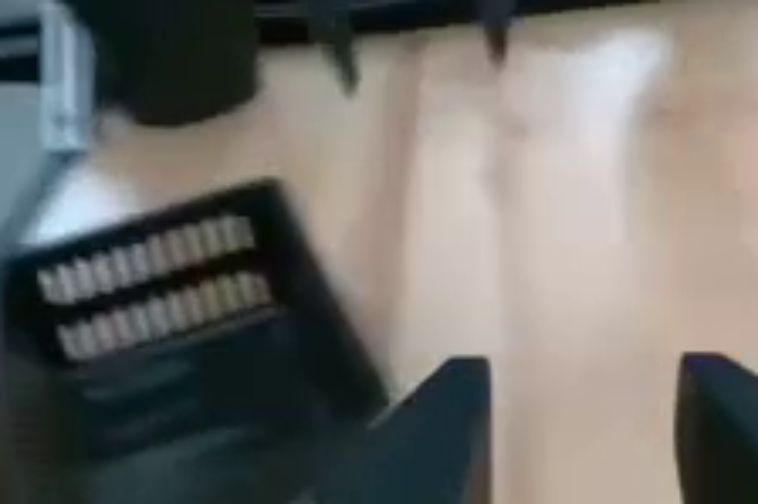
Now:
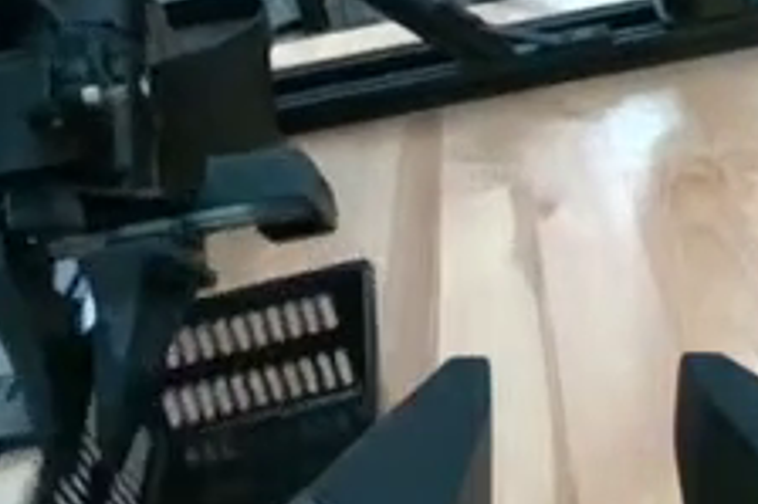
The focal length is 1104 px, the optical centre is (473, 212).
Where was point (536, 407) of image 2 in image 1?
[492, 331]
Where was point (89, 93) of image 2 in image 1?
moved
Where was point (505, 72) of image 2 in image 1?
out of view
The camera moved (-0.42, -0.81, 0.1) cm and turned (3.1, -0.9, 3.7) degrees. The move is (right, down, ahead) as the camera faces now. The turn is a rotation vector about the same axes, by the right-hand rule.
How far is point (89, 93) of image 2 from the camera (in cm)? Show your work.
Same point in image 1: it moved, so can't triangulate
Estimated depth ≈ 35.4 cm
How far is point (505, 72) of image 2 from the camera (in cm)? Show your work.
Same point in image 1: out of view, so can't triangulate
Estimated depth ≈ 66.5 cm
